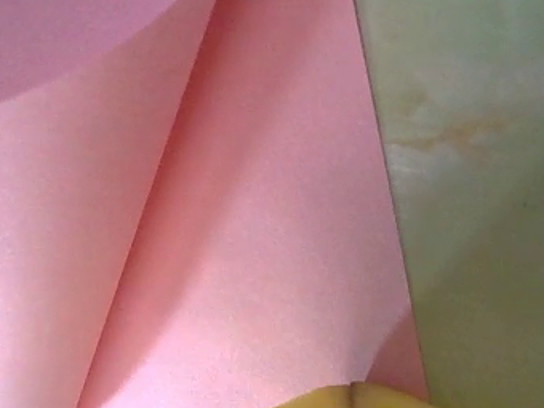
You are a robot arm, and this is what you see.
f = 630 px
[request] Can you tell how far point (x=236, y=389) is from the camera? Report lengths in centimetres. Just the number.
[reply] 10.8
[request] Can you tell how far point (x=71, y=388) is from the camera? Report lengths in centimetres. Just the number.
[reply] 11.2
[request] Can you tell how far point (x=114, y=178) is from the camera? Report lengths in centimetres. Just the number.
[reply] 8.4
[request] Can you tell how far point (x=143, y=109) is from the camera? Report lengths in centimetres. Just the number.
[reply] 7.9
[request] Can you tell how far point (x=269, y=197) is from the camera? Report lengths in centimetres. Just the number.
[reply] 8.6
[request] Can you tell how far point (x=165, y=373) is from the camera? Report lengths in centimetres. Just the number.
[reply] 11.6
